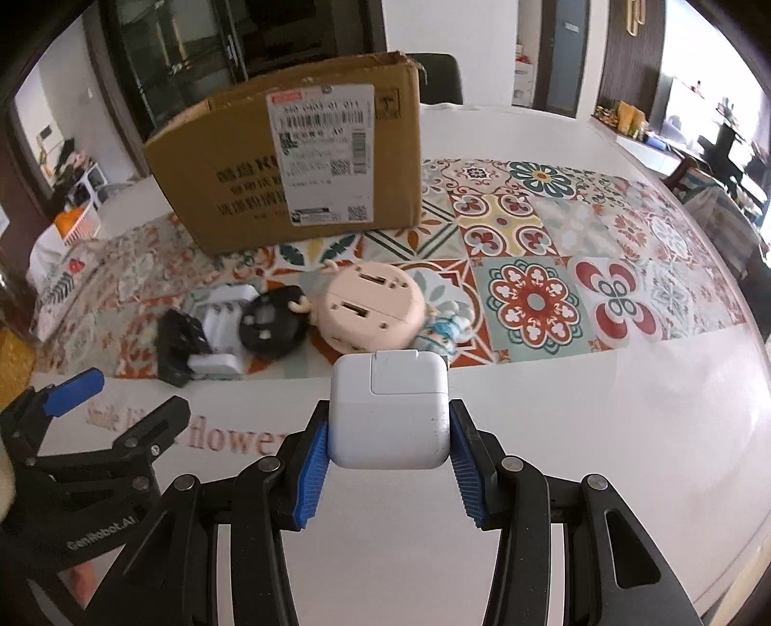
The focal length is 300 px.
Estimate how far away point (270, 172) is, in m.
0.197
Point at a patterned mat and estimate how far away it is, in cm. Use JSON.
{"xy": [530, 298], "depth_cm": 21.7}
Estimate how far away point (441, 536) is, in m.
0.140
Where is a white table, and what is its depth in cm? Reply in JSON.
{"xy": [603, 434], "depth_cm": 15.7}
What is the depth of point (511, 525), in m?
0.053
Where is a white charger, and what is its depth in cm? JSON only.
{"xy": [389, 410], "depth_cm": 10.0}
